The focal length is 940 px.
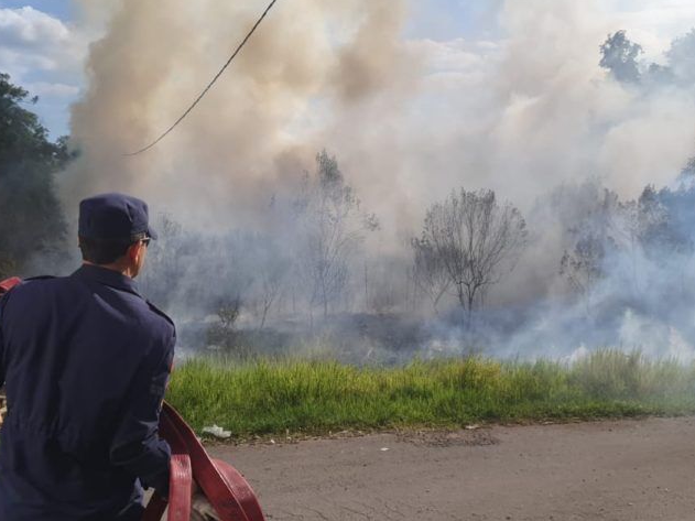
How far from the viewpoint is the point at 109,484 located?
267cm

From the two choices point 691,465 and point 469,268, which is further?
point 469,268

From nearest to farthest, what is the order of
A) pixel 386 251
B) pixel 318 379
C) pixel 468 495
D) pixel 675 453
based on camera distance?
pixel 468 495
pixel 675 453
pixel 318 379
pixel 386 251

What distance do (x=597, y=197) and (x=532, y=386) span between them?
10954mm

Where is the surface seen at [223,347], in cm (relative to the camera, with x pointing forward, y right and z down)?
(1503, -199, 140)

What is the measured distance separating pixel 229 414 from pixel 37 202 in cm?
1390

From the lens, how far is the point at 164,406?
2846 millimetres

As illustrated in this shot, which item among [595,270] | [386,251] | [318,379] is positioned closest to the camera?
[318,379]

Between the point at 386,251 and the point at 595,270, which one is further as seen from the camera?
the point at 386,251

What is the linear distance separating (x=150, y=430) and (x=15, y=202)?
61.0 ft

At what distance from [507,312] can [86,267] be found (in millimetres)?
16375

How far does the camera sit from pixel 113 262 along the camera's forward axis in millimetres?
2779

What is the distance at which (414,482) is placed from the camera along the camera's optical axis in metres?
6.26

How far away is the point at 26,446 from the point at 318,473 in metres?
4.02

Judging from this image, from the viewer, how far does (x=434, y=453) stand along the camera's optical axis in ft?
23.3

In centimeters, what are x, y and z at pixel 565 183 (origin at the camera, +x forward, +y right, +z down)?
(2146, 500, -176)

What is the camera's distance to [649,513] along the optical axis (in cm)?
563

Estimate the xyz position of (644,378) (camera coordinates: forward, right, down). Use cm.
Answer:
(948, 304, 120)

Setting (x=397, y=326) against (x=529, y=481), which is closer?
(x=529, y=481)

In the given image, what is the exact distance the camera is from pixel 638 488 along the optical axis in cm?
618

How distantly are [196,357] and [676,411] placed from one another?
528 cm

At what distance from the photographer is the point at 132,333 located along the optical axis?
8.66ft

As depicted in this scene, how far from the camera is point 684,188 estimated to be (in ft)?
56.4
